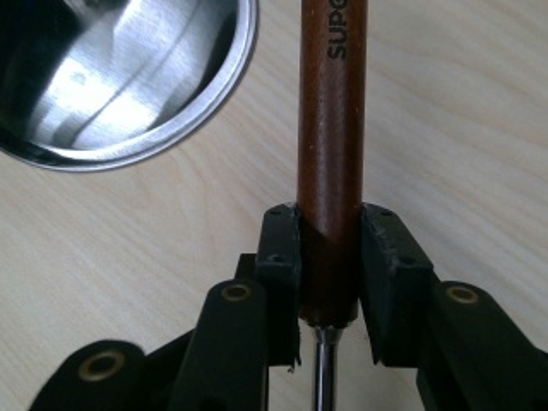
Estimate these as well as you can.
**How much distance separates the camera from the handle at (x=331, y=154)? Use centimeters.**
About 8.3 cm from the camera.

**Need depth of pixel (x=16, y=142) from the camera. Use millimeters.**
The camera is 170 mm from pixel (x=16, y=142).

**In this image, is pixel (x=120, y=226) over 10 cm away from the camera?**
yep

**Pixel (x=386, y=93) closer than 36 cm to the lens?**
yep

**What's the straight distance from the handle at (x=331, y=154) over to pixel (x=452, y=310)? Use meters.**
Straight line: 0.041 m.

